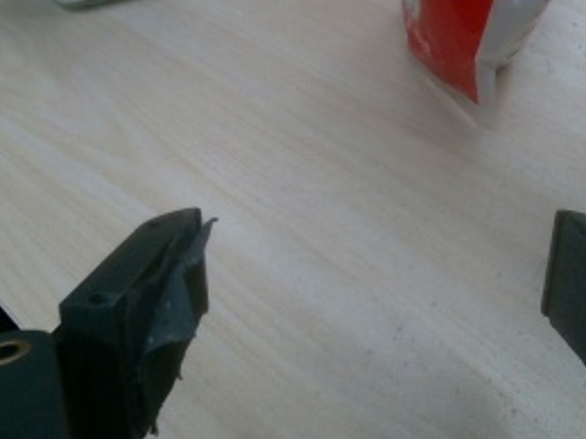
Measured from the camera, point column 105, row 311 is 6.5 cm away.
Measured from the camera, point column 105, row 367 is 6.7 cm away.
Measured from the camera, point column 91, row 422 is 6.9 cm away.
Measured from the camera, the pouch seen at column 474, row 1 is 14.0 cm away.
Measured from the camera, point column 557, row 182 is 16.3 cm away.
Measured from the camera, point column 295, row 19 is 22.4 cm away.
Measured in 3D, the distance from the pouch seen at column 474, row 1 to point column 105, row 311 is 13.2 cm.
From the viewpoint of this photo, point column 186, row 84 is 20.7 cm away.
